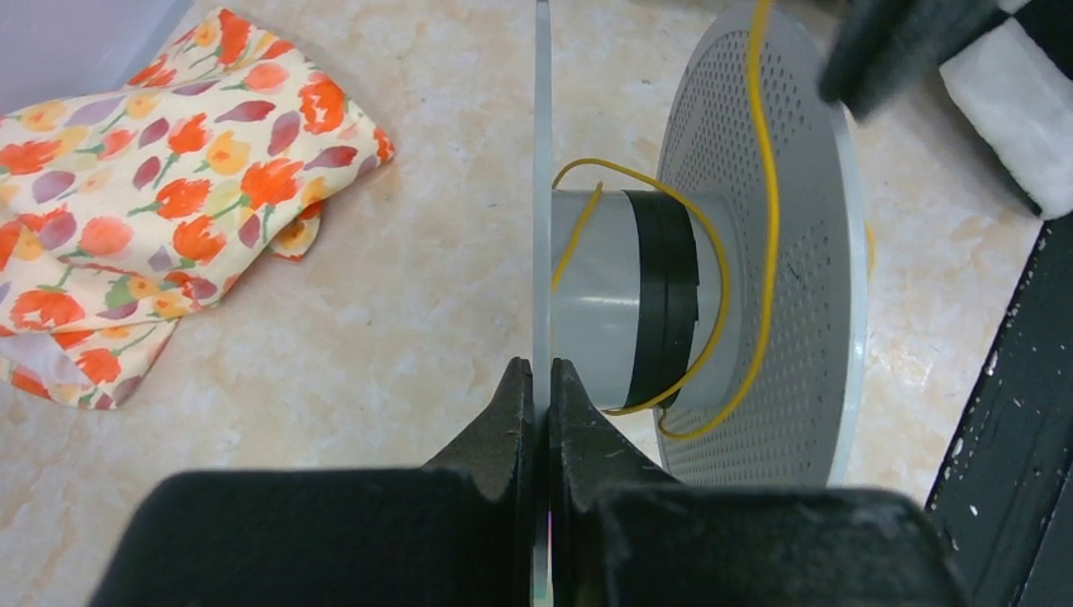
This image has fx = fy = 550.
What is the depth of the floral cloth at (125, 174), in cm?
37.3
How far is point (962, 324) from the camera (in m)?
0.377
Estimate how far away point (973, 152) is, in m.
0.400
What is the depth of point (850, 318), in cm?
10.7
